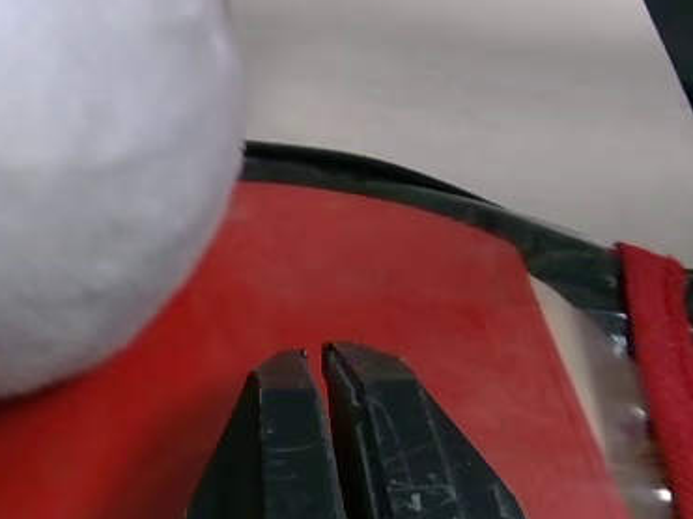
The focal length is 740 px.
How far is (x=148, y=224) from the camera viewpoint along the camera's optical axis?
0.291 feet

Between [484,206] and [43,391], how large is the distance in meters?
0.099

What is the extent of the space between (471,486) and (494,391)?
0.055 meters

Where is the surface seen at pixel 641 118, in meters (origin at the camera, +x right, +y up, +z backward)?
(0.096, 0.046, -0.256)

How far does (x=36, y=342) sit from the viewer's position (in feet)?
0.281

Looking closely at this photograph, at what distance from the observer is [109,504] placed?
9.5 centimetres

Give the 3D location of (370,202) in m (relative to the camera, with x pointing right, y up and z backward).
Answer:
(0.005, 0.012, -0.155)

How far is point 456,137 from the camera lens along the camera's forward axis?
22.3 centimetres

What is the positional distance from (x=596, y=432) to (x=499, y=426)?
0.019 m

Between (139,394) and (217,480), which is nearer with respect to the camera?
(217,480)

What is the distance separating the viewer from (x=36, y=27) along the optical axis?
0.224 feet

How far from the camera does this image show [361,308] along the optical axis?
0.433 ft

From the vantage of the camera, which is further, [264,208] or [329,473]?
[264,208]

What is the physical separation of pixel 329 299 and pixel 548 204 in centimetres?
9.6

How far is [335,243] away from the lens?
0.472ft

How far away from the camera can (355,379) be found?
8.3 cm

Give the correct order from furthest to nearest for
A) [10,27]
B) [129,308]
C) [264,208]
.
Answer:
[264,208] → [129,308] → [10,27]

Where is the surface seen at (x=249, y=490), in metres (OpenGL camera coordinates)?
(-0.009, -0.022, -0.067)

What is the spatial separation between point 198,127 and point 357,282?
0.052 meters

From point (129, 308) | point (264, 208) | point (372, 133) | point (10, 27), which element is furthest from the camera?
point (372, 133)

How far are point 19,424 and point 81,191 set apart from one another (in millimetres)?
42

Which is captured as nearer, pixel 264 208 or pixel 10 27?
pixel 10 27

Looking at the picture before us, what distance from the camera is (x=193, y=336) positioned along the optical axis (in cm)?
11.9
